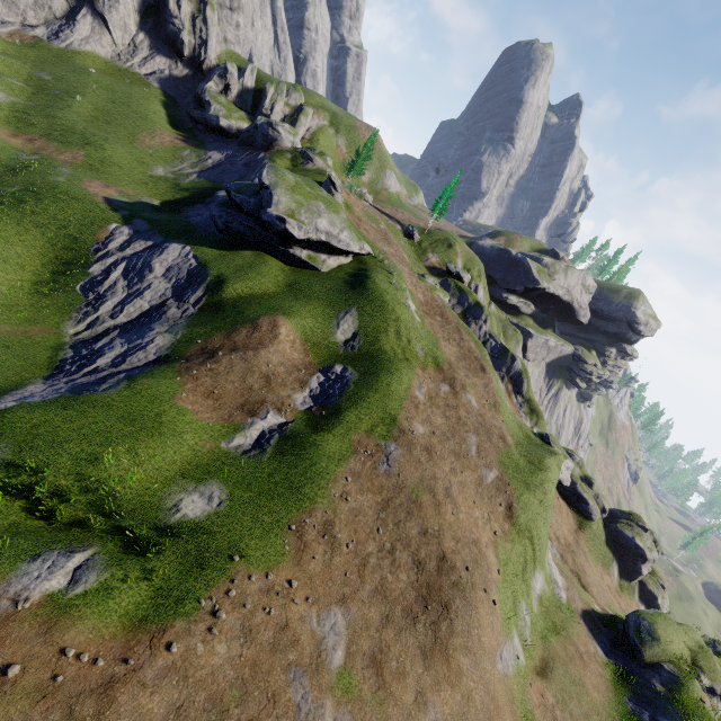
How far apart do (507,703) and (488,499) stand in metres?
10.1

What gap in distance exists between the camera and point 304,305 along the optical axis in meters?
31.0

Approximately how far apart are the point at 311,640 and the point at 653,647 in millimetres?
25296

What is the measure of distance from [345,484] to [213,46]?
73989 mm

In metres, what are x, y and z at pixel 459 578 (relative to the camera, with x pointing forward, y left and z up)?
(17.73, -4.85, -10.72)

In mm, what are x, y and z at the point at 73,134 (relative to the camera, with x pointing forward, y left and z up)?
(42562, 33850, 26668)

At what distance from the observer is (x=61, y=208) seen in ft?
108

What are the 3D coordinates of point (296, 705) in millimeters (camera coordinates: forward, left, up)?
(11836, 2090, -11337)

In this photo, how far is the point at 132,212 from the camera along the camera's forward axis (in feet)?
117

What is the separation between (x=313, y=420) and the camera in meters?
23.1

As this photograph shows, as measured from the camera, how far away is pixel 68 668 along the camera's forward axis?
1012 cm

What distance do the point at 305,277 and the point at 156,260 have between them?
1306 cm

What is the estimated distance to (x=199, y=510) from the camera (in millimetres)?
16203

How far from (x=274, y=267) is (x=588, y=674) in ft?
121

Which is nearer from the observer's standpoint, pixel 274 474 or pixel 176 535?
pixel 176 535

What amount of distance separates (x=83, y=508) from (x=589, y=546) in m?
44.4

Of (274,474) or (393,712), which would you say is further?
(274,474)

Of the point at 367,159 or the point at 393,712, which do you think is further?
the point at 367,159

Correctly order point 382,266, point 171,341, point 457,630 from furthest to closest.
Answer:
point 382,266 → point 171,341 → point 457,630

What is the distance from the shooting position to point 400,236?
5516 centimetres

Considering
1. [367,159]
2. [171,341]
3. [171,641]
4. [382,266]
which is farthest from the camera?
[367,159]

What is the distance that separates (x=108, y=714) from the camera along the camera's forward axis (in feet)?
31.6

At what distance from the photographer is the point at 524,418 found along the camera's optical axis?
43531 mm
